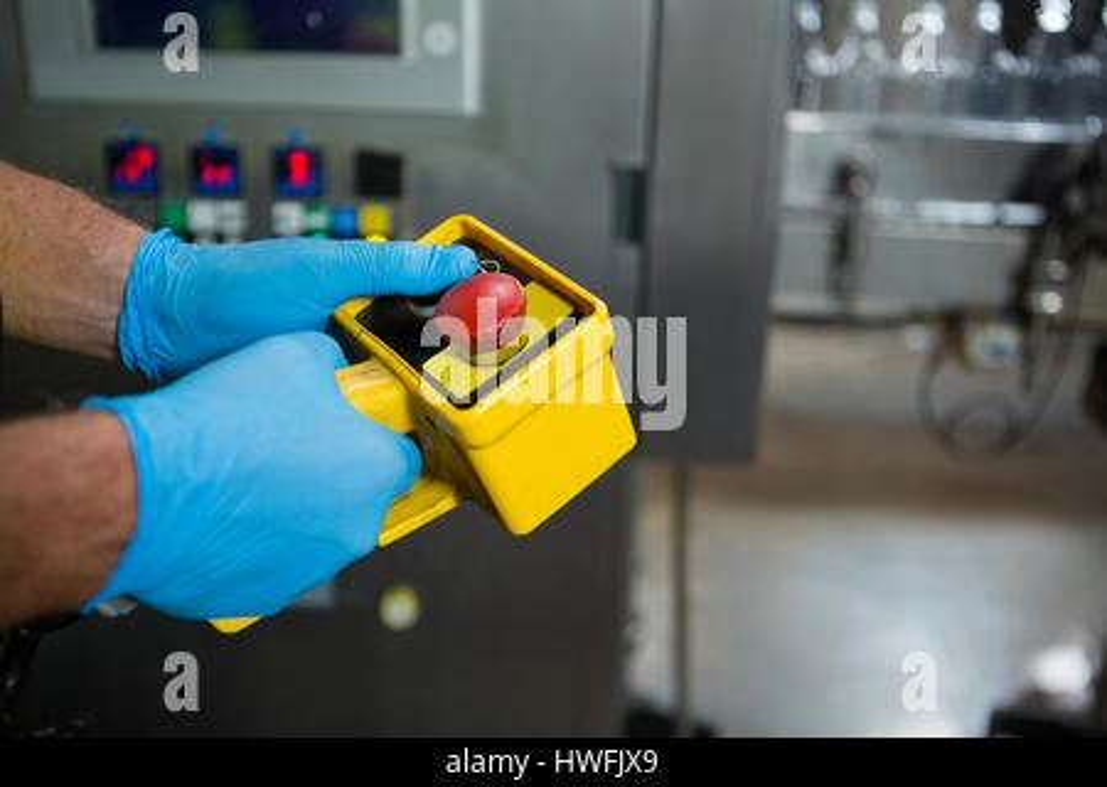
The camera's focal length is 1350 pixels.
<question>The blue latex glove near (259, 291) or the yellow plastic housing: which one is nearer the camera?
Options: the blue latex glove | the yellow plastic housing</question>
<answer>the yellow plastic housing</answer>
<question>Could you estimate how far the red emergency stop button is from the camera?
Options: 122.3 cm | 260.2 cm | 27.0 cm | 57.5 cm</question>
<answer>57.5 cm</answer>
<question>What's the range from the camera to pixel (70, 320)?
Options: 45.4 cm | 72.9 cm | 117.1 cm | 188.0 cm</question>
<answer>72.9 cm</answer>
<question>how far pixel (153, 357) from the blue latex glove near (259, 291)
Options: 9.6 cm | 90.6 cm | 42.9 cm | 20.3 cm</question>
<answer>9.6 cm</answer>
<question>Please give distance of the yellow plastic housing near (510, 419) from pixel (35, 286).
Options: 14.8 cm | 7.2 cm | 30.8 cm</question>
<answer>30.8 cm</answer>
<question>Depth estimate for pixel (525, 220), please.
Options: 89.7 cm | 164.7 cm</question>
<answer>89.7 cm</answer>
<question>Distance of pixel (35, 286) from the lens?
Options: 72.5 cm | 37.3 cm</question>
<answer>72.5 cm</answer>
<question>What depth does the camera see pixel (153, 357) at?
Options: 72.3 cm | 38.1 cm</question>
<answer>72.3 cm</answer>
